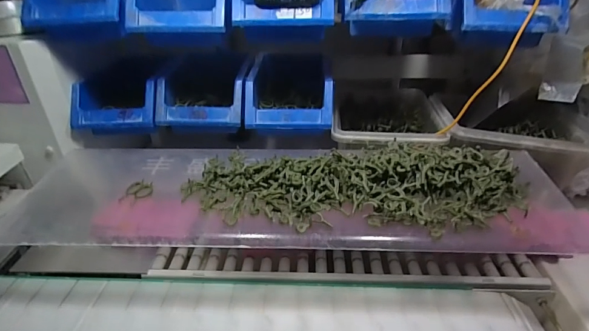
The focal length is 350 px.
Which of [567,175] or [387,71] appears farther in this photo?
[387,71]

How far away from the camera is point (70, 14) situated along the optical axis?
1.411 ft

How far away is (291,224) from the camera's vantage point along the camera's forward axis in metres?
0.36

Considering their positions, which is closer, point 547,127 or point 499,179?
point 499,179

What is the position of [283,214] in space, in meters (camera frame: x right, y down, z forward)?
(-0.012, 0.052, 0.370)

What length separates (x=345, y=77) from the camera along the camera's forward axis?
62.8cm

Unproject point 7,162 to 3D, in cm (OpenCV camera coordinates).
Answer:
(-39.3, -0.4, 48.4)

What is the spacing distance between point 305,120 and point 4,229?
36.4cm

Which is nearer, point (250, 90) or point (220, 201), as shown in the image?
point (220, 201)

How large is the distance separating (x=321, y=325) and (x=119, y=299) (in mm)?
228

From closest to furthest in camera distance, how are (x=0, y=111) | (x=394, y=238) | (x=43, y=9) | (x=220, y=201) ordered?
1. (x=394, y=238)
2. (x=220, y=201)
3. (x=43, y=9)
4. (x=0, y=111)

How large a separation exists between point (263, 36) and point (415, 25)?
0.26 meters

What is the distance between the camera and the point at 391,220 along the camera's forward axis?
1.186ft

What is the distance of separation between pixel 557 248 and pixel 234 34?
0.57m

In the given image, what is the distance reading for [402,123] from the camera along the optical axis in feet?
1.93

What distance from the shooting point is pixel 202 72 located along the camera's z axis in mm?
626

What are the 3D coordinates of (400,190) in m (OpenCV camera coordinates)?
(0.111, 0.026, 0.370)

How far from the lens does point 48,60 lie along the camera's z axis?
18.41 inches

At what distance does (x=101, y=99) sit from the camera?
1.826 ft

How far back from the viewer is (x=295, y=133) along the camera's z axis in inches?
28.50

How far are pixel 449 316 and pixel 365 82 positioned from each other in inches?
15.89

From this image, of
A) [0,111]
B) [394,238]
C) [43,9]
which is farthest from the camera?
[0,111]

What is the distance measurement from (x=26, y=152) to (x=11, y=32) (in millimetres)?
167
